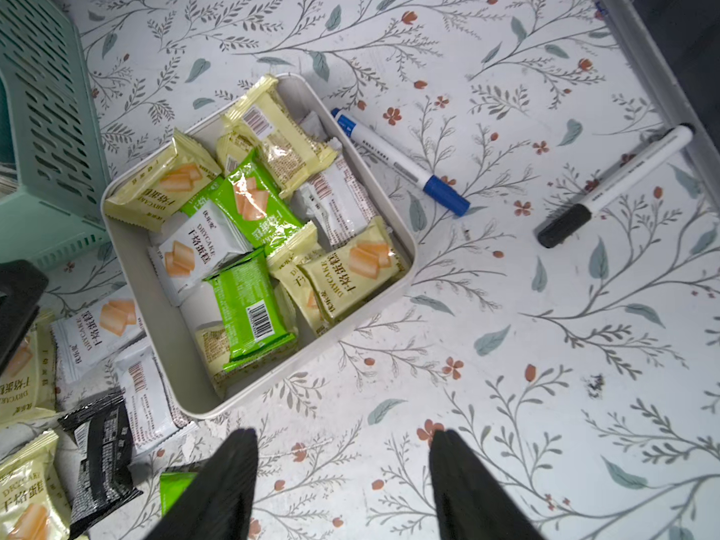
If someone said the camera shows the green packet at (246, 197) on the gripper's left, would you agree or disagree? agree
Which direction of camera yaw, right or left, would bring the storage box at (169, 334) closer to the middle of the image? left
